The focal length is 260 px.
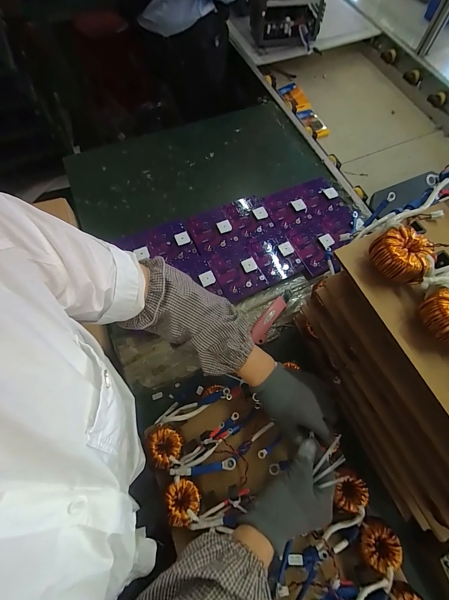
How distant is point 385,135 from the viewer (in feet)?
2.953

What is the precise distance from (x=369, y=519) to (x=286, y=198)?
2.198 ft

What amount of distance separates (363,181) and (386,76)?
58.3cm

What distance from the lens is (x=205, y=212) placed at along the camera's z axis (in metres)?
0.671

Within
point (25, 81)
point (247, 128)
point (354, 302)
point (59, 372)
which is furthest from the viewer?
point (25, 81)

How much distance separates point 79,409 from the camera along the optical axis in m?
0.212

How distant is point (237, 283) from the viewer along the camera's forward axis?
0.590 meters

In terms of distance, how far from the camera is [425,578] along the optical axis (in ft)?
1.424

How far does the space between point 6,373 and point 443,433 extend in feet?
1.378

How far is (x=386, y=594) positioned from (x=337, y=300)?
0.414 metres

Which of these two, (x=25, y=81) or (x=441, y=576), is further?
(x=25, y=81)

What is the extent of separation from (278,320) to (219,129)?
0.648 meters

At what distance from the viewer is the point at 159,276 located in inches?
13.65

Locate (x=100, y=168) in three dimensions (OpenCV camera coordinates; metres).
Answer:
(-0.347, -0.378, 0.766)

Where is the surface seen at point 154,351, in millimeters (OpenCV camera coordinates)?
(-143, 107, 569)

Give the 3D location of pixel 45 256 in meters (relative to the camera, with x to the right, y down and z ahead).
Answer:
(-0.154, -0.039, 0.240)

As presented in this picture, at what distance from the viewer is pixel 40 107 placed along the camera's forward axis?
1.187m

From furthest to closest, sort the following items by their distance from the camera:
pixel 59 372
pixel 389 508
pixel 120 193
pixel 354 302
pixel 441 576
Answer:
pixel 120 193
pixel 389 508
pixel 441 576
pixel 354 302
pixel 59 372

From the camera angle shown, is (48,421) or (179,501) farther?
(179,501)

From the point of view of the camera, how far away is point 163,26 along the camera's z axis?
757 millimetres

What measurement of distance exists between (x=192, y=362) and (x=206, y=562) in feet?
1.057

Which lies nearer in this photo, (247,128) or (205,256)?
(205,256)

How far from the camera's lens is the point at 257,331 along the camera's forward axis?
55.5cm
